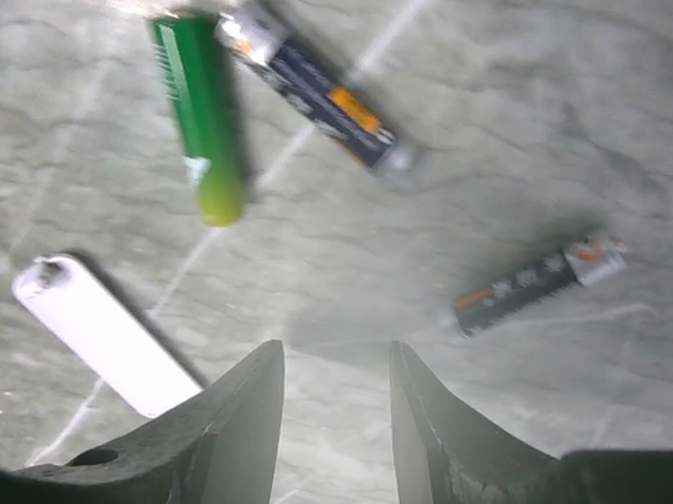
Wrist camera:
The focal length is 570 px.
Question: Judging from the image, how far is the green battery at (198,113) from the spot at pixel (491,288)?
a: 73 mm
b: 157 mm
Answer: a

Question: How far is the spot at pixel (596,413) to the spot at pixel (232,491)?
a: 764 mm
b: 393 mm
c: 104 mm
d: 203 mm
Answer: c

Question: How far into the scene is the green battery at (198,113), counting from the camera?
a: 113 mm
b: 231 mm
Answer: a

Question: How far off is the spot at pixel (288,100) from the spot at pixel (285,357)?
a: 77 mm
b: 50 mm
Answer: a

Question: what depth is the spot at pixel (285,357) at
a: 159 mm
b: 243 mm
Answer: a

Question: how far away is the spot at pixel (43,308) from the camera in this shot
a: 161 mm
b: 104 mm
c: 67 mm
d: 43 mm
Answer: a

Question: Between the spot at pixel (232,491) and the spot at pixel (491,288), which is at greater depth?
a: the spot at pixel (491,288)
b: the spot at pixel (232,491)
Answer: a

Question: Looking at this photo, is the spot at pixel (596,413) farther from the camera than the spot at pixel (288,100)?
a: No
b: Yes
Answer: b

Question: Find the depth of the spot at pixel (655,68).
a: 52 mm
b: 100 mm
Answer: b

